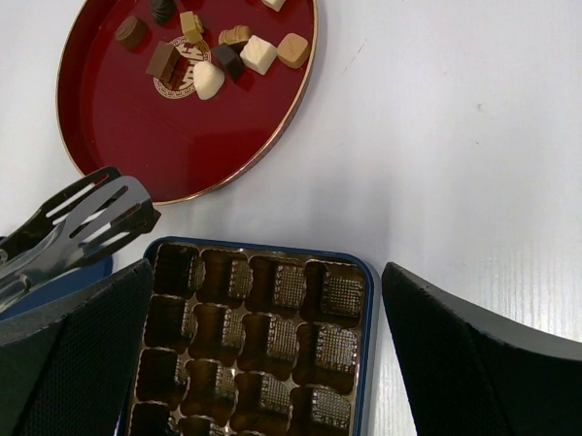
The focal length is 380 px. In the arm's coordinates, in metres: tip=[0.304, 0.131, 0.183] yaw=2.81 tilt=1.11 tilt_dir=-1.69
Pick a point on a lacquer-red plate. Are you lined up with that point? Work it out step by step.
Lacquer-red plate: at (186, 145)
Where the gripper would land if lowered vertically: (347, 285)
Error right in the picture ~ -0.155 m
Error up in the picture ~ 0.138 m
Picture right, in the arm's axes = (cos(yaw), sin(yaw)) = (cos(2.81), sin(2.81)) = (-0.946, 0.326)
Picture up, in the arm's axes = (-sin(yaw), cos(yaw)) = (-0.326, -0.946)
Move = error right * picture right + error up * picture up = -0.155 * (-0.946, 0.326) + 0.138 * (-0.326, -0.946) = (0.102, -0.181) m
Goal = tip + move = (0.304, 0.131) + (0.102, -0.181) = (0.406, -0.050) m
Distance to move = sqrt(0.102**2 + (-0.181)**2) = 0.208 m
Lined up (within 0.02 m)? 0.208 >= 0.02, so no
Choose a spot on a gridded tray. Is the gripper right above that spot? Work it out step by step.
Gridded tray: at (248, 361)
Where the gripper would land if lowered vertically: (347, 285)
Error right in the picture ~ -0.071 m
Error up in the picture ~ -0.057 m
Picture right, in the arm's axes = (cos(yaw), sin(yaw)) = (cos(2.81), sin(2.81)) = (-0.946, 0.326)
Picture up, in the arm's axes = (-sin(yaw), cos(yaw)) = (-0.326, -0.946)
Move = error right * picture right + error up * picture up = -0.071 * (-0.946, 0.326) + (-0.057) * (-0.326, -0.946) = (0.086, 0.031) m
Goal = tip + move = (0.304, 0.131) + (0.086, 0.031) = (0.390, 0.162) m
Distance to move = sqrt(0.086**2 + 0.031**2) = 0.091 m
Lined up (within 0.02 m)? 0.091 >= 0.02, so no
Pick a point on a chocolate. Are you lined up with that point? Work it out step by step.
Chocolate: at (228, 59)
Where the gripper would land if lowered vertically: (347, 285)
Error right in the picture ~ -0.096 m
Error up in the picture ~ 0.203 m
Picture right, in the arm's axes = (cos(yaw), sin(yaw)) = (cos(2.81), sin(2.81)) = (-0.946, 0.326)
Picture up, in the arm's axes = (-sin(yaw), cos(yaw)) = (-0.326, -0.946)
Move = error right * picture right + error up * picture up = -0.096 * (-0.946, 0.326) + 0.203 * (-0.326, -0.946) = (0.025, -0.223) m
Goal = tip + move = (0.304, 0.131) + (0.025, -0.223) = (0.329, -0.092) m
Distance to move = sqrt(0.025**2 + (-0.223)**2) = 0.224 m
Lined up (within 0.02 m)? 0.224 >= 0.02, so no
